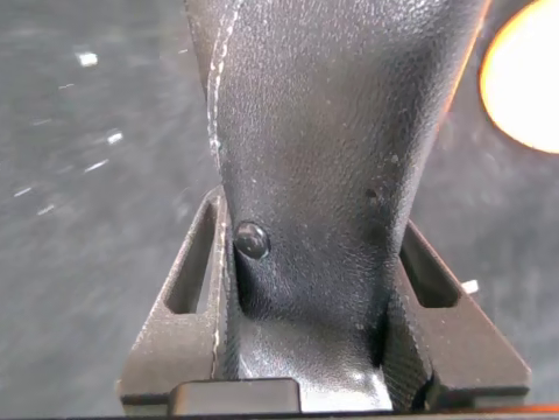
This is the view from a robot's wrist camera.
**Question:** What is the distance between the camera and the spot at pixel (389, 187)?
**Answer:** Measured from the camera, the spot at pixel (389, 187) is 69 mm away.

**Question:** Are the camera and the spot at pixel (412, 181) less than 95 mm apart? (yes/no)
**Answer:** Yes

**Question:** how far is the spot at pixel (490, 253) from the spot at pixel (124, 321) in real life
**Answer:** distance from the spot at pixel (124, 321) to the spot at pixel (490, 253) is roughly 238 mm

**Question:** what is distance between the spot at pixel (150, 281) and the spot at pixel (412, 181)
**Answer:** Measured point to point, the spot at pixel (150, 281) and the spot at pixel (412, 181) are 178 mm apart.

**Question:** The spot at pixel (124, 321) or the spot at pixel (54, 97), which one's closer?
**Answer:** Looking at the spot at pixel (54, 97) and the spot at pixel (124, 321), what sits nearer the lens is the spot at pixel (54, 97).

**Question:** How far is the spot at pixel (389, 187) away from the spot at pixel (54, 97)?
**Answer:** The direct distance between the spot at pixel (389, 187) and the spot at pixel (54, 97) works out to 167 mm.

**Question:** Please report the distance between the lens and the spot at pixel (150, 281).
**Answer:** The distance from the camera to the spot at pixel (150, 281) is 212 mm.

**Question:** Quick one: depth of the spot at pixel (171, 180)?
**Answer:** The camera depth at the spot at pixel (171, 180) is 194 mm.

